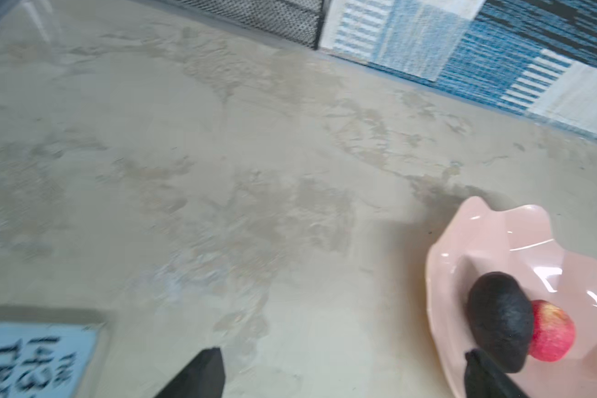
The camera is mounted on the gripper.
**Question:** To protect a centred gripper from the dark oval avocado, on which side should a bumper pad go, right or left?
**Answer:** right

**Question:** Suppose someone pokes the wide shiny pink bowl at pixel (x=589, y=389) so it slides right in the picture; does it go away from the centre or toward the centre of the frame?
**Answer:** away from the centre

